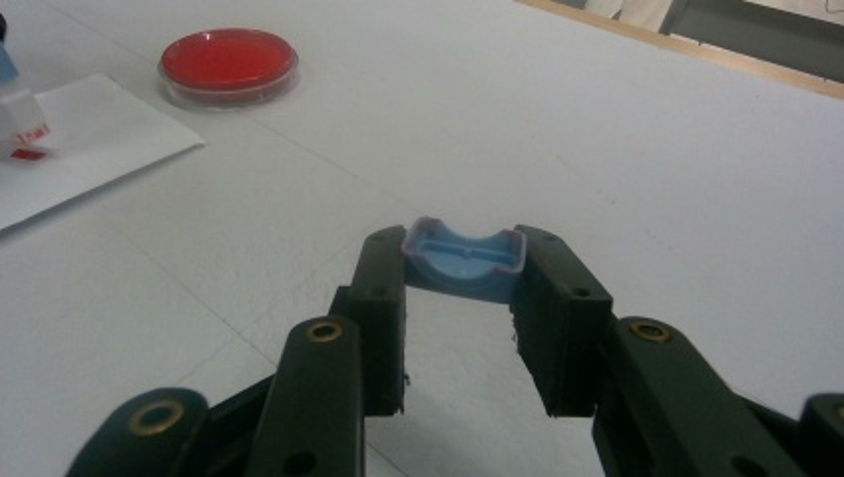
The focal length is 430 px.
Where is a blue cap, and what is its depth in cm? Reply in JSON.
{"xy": [462, 261], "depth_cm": 8.2}
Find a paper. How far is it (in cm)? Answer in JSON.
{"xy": [98, 140], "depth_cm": 21.8}
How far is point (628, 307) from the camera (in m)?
0.173
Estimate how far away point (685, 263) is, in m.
0.193
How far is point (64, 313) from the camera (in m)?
0.151
